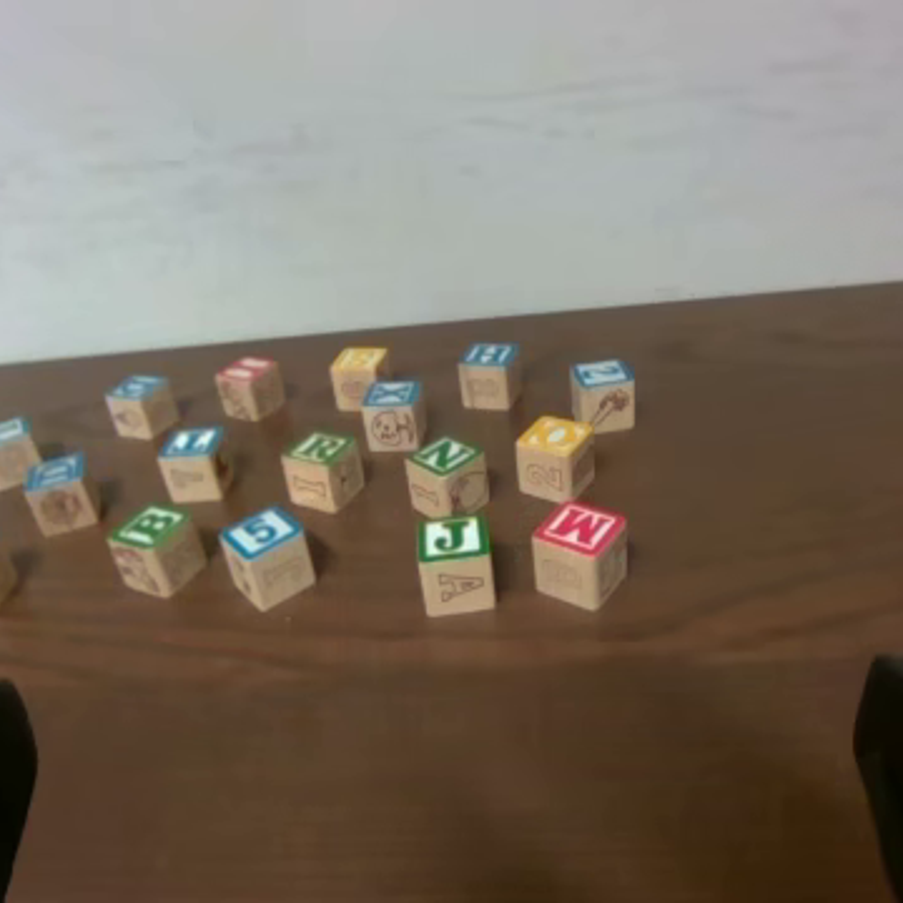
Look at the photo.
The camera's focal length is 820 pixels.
Is the green block at column 452, row 538 beyond where the jaws end up after a 4 inches advance along their pointing direction? Answer yes or no. Answer: Yes.
How far to the left or right of where the gripper is pointing is the green block at column 452, row 538, in inches? Use a full sentence. Answer: With respect to the gripper tips, the lateral displacement of the green block at column 452, row 538 is 0.4 inches to the right.
